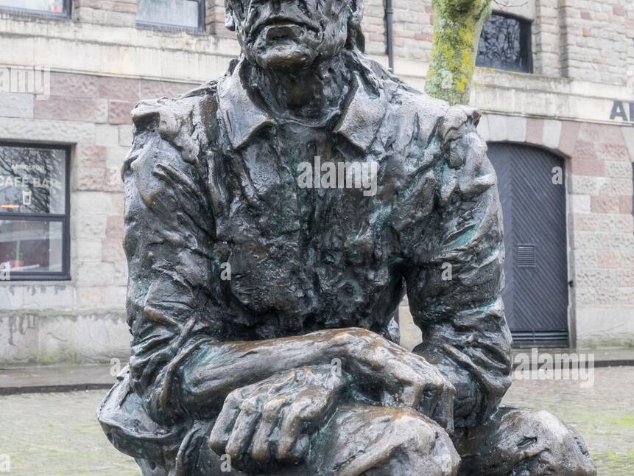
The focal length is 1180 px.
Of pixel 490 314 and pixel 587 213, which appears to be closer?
pixel 490 314

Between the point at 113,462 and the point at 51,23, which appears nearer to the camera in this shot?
the point at 113,462

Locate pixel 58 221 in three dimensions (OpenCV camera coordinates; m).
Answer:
(-3.73, -0.24, 17.10)

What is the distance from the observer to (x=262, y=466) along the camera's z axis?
2485mm

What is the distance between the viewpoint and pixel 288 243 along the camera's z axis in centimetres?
293

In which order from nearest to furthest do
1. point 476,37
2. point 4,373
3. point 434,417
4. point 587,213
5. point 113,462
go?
point 434,417 → point 113,462 → point 476,37 → point 4,373 → point 587,213

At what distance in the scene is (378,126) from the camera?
2.99 m

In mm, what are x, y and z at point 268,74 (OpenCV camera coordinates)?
(-123, -413, 2980)

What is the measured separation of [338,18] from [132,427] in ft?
3.66

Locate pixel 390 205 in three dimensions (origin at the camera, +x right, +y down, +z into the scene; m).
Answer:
(0.18, -0.08, 2.95)

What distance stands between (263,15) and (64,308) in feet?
47.2

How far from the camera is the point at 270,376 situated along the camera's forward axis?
2.61m

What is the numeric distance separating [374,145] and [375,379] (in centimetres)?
66

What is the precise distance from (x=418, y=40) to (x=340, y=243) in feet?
56.7

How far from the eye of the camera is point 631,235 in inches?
851

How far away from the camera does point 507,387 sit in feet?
9.64

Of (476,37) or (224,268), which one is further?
(476,37)

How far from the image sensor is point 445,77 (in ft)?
37.9

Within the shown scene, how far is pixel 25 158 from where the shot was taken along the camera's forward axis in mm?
16880

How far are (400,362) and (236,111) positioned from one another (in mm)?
797

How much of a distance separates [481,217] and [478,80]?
58.6 ft

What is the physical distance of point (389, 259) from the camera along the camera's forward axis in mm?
2988

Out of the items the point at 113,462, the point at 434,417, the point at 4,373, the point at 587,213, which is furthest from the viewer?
the point at 587,213
